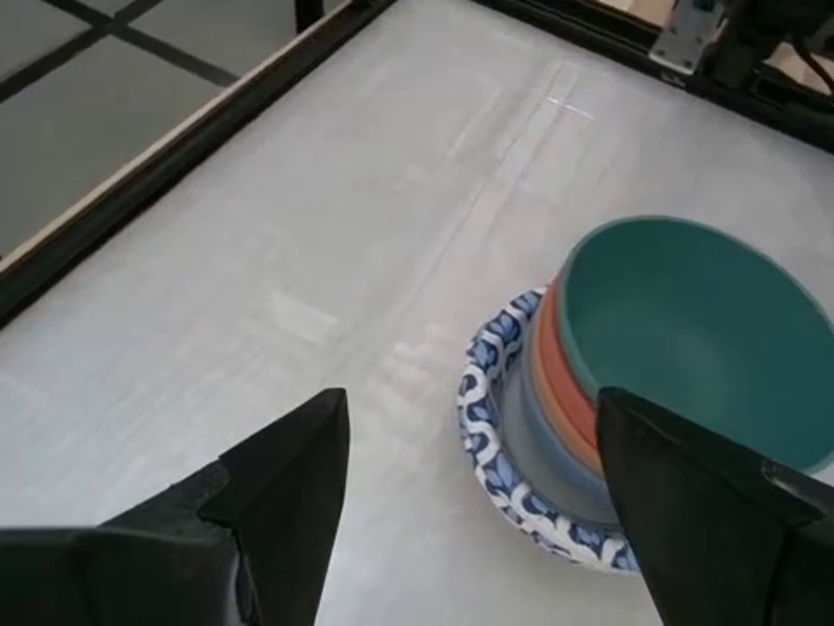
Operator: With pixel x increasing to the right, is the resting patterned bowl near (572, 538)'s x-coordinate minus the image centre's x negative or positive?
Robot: positive
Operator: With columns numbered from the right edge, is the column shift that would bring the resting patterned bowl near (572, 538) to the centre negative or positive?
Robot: positive
